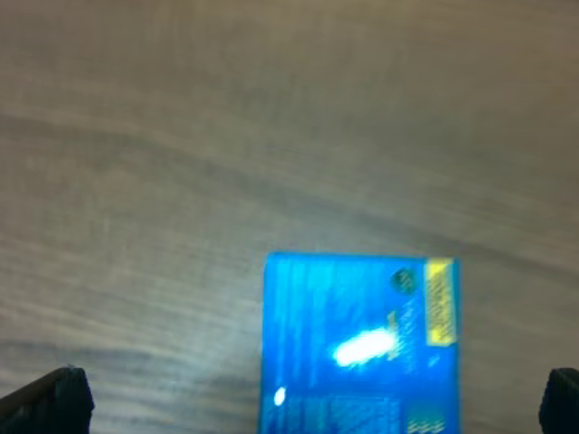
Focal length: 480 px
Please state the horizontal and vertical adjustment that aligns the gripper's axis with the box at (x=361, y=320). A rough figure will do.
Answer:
right by 2 cm, then down by 5 cm
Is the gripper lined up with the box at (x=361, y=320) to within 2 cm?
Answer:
no
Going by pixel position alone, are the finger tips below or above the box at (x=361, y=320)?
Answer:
below
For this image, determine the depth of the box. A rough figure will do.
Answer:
~19 cm
